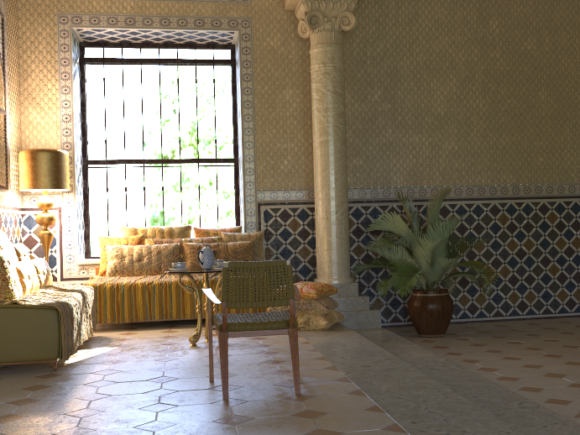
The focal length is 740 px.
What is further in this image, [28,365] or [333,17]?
[333,17]

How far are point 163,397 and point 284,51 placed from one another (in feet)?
26.3

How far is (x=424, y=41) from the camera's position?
44.6 feet

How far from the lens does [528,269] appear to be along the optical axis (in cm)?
1379

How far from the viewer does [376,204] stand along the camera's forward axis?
528 inches

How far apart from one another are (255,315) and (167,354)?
7.35 feet

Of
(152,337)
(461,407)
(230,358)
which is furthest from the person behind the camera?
(152,337)

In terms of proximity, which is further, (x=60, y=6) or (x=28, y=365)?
(x=60, y=6)

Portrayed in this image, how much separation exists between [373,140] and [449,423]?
27.8ft

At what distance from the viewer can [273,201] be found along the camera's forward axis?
13.2 m

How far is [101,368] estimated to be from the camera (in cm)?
832

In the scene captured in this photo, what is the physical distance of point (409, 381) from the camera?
702 centimetres

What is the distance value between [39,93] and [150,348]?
5.43 m

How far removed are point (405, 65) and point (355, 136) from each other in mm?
1619

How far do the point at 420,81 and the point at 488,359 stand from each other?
5741 mm

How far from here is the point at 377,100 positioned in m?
13.4

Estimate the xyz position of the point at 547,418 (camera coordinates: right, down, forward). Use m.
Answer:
(2.18, 1.70, 6.19)

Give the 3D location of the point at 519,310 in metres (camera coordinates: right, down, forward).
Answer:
(4.32, 1.74, 13.76)

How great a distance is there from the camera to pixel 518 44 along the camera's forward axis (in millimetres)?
13849

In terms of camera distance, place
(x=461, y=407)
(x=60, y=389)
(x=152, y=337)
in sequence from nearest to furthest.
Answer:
(x=461, y=407)
(x=60, y=389)
(x=152, y=337)

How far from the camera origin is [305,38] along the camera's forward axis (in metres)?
12.9

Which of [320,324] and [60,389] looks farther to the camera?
[320,324]

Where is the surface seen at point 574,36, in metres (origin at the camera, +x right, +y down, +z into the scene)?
(5.45, -3.46, 14.01)
